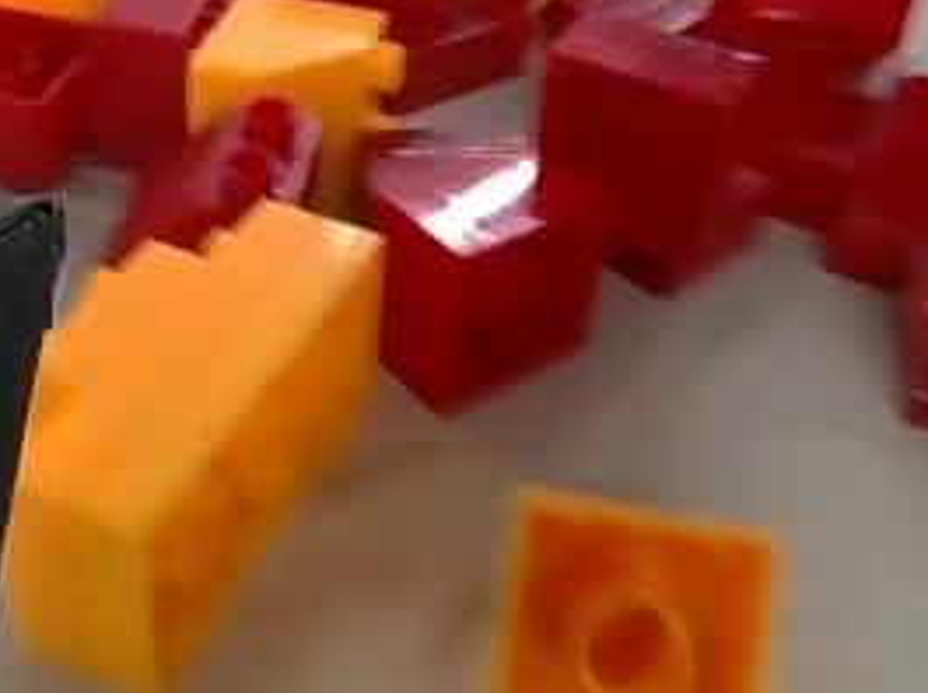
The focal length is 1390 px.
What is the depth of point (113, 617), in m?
0.150
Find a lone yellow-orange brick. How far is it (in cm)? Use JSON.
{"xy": [635, 645], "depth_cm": 15.1}
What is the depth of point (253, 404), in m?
0.160
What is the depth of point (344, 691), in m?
0.162
